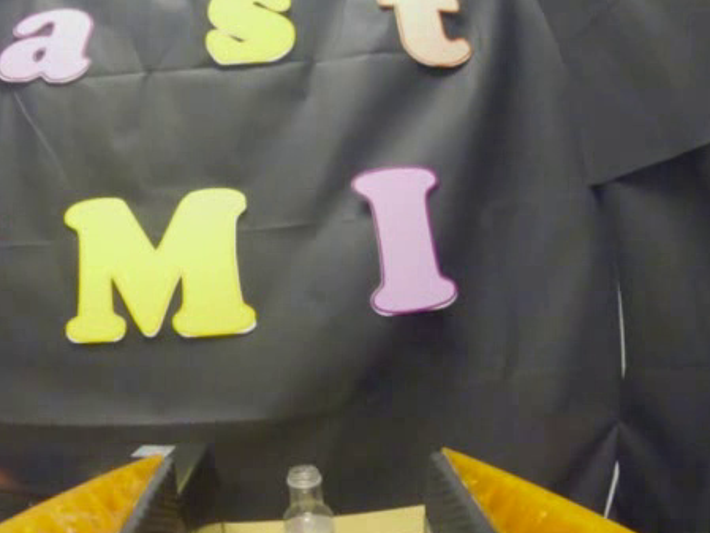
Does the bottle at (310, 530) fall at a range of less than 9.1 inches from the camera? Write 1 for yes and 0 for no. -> 0
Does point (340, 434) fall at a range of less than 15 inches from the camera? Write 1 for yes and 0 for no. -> 0
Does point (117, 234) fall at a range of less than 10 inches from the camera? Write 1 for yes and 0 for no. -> 0
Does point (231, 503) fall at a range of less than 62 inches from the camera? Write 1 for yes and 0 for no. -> 1
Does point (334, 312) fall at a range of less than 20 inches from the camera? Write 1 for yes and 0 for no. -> 0
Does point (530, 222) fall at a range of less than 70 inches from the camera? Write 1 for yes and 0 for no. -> 1
